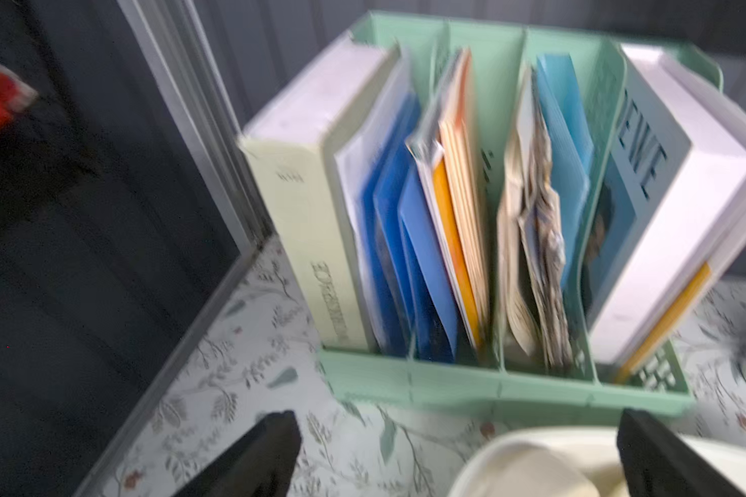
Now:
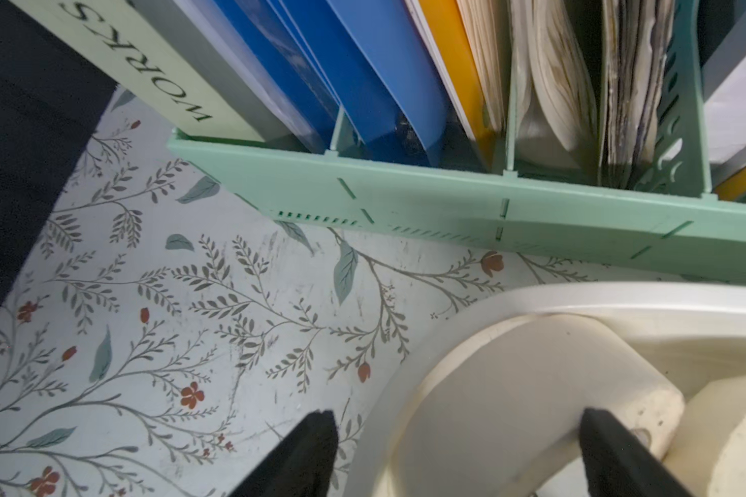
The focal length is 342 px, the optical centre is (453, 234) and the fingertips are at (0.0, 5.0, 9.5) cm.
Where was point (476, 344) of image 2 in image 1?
[496, 474]
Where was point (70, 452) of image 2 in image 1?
out of view
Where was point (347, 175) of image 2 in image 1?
[414, 370]
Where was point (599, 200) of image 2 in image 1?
[548, 385]
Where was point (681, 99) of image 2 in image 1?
[579, 331]
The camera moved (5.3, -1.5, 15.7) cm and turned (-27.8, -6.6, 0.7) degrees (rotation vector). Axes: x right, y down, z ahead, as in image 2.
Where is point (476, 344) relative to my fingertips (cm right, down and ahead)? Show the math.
In image 1: (496, 474)
Lens distortion: small, but non-square pixels can throw off triangulation
Estimated depth ≈ 12.2 cm
Right of the camera ≈ 0.8 cm
Down from the camera ≈ 3.7 cm
From the fingertips = (right, down, depth) - fingertips = (0.8, 3.7, 12.2) - (0.0, 5.0, 9.5) = (0.8, -1.3, 2.7) cm
Between the fingers? no
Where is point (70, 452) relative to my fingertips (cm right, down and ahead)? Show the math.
In image 1: out of view, so can't triangulate
Estimated depth ≈ 20.7 cm
Right of the camera ≈ -23.2 cm
Down from the camera ≈ 12.4 cm
From the fingertips = (right, down, depth) - fingertips = (-23.2, 12.4, 20.7) - (0.0, 5.0, 9.5) = (-23.2, 7.4, 11.2) cm
Between the fingers? no
